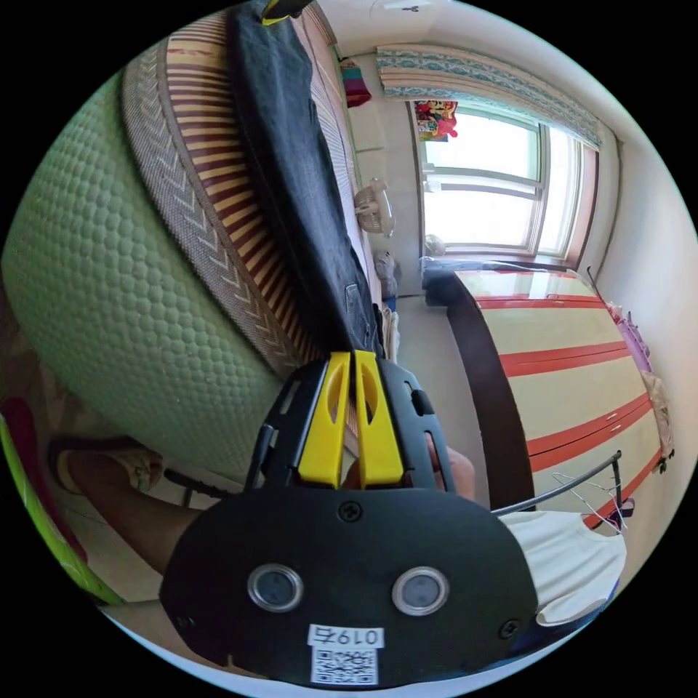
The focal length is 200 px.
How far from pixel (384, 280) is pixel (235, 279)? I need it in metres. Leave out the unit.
2.3
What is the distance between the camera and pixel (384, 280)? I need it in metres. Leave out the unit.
2.3
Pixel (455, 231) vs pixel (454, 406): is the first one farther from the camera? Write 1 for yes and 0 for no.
1
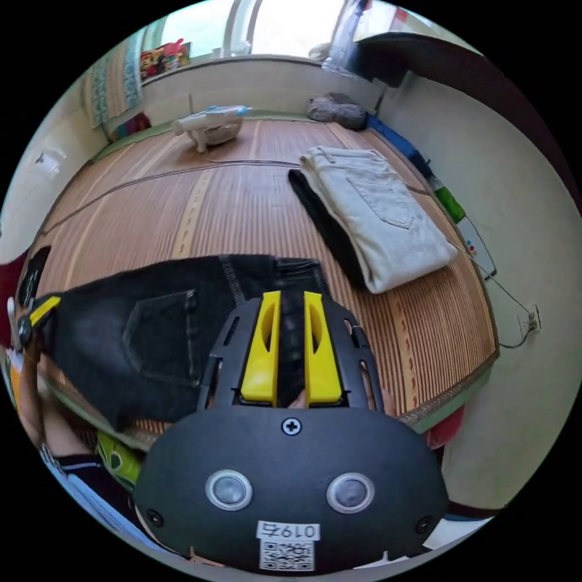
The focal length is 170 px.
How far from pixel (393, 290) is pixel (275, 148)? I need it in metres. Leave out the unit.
0.9
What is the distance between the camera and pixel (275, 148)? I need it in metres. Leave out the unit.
0.7
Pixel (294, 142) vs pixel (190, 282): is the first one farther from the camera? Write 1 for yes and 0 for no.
1
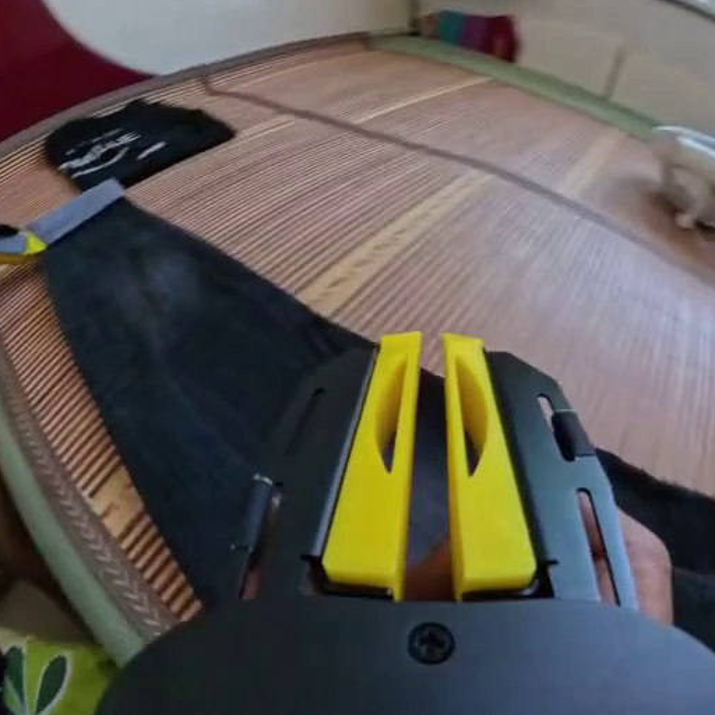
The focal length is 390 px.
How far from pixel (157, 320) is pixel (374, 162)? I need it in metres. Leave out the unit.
0.6
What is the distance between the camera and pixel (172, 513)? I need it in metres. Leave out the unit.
0.4
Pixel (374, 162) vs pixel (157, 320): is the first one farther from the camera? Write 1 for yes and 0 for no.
1
